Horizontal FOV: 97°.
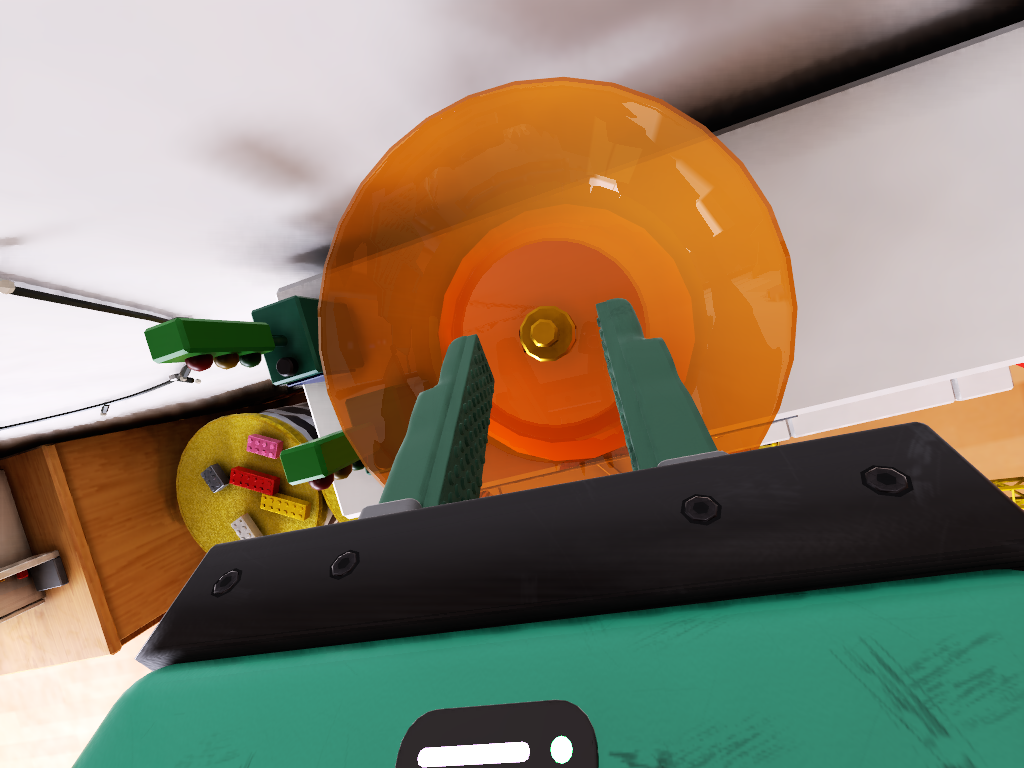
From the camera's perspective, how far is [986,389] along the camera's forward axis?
1.887 ft

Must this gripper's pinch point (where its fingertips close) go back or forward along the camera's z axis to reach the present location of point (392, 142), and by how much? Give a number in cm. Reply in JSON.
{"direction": "forward", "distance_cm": 4.1}

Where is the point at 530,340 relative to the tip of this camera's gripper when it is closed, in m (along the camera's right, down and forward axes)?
(-0.003, -0.003, 0.016)

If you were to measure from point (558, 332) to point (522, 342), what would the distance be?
0.016 metres

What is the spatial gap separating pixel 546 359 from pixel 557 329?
0.054ft

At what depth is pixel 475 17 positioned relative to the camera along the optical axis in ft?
0.454

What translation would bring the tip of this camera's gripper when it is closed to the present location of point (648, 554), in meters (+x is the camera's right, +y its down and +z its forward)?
(0.006, 0.034, -0.098)

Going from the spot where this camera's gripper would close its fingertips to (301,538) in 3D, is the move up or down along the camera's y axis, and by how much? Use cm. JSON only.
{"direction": "down", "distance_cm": 3.9}

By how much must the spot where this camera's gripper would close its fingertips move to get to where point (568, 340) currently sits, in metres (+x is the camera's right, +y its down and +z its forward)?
(0.011, -0.002, 0.013)

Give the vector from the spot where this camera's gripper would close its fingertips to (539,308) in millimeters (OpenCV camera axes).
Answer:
(0, -14, 14)

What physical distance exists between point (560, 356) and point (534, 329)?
0.058 feet

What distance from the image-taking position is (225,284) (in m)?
0.305

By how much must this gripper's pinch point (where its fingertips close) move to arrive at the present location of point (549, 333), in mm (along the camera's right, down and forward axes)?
(3, -4, 2)

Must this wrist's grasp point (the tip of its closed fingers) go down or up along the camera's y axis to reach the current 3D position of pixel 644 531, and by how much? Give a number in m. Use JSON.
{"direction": "down", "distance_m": 0.032}

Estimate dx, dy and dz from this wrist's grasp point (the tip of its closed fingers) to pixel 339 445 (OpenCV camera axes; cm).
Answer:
(-8.0, 3.8, 3.1)

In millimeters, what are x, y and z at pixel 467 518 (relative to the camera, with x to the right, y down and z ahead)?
(-7, 20, 67)

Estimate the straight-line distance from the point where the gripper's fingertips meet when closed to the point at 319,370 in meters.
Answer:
0.142

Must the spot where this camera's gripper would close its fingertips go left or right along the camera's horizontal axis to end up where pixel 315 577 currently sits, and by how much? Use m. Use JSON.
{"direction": "left", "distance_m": 0.039}

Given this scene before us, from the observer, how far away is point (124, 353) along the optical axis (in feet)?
1.330

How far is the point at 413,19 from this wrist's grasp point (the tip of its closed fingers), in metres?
0.103
